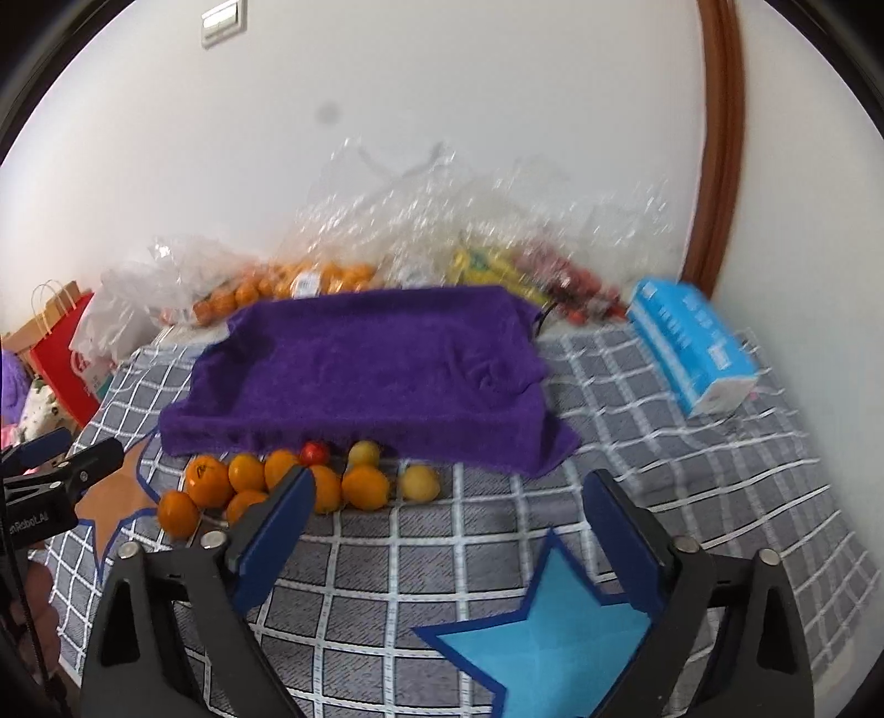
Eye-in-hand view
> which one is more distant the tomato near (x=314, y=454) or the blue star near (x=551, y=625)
tomato
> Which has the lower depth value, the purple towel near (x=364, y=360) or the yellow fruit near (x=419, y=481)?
yellow fruit
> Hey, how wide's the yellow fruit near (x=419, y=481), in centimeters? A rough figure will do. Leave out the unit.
3
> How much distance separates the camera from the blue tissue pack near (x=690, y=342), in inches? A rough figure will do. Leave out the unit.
10
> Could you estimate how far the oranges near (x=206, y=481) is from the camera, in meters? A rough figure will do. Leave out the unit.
0.20
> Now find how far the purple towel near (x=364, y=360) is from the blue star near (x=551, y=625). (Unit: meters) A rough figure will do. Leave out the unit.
0.29
